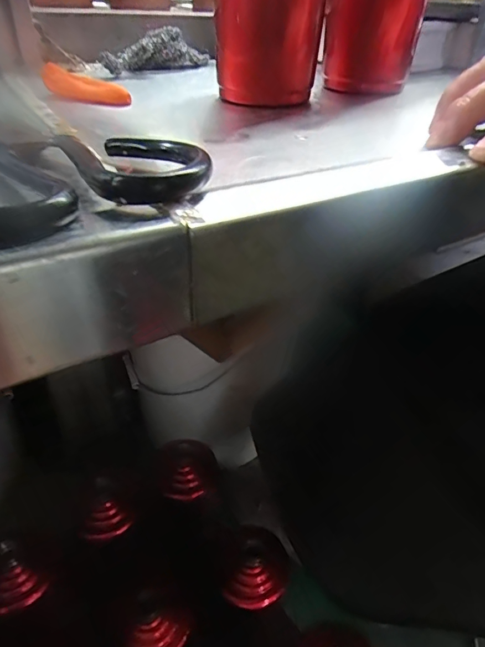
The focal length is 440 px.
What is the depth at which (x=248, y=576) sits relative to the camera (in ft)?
1.476

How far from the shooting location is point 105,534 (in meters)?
0.482

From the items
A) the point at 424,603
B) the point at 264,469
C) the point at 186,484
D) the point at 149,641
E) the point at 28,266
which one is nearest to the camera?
the point at 28,266

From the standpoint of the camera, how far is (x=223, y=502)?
2.035ft

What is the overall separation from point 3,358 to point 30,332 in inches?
0.44

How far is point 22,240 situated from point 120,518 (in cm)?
44.0

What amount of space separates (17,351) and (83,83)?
0.268 meters

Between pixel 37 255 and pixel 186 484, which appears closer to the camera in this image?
pixel 37 255

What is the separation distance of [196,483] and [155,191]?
45.2cm

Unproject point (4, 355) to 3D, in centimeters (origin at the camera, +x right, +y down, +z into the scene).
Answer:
(-7.2, 1.0, 13.4)

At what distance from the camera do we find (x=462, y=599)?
418 mm

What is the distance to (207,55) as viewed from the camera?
491 millimetres

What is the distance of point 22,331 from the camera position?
0.436 feet

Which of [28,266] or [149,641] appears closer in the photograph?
[28,266]

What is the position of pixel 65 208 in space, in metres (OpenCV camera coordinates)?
(-0.055, -0.036, 0.137)

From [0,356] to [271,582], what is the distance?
416 millimetres

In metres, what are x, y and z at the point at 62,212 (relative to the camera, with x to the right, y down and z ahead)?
(-0.056, -0.034, 0.136)

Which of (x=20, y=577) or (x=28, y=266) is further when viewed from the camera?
(x=20, y=577)

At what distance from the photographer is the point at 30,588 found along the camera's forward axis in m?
0.439

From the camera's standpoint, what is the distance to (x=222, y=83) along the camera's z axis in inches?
13.52

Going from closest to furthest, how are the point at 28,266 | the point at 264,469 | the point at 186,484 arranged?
the point at 28,266
the point at 186,484
the point at 264,469

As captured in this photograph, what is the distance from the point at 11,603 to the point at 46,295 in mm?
439

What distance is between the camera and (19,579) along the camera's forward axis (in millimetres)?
436
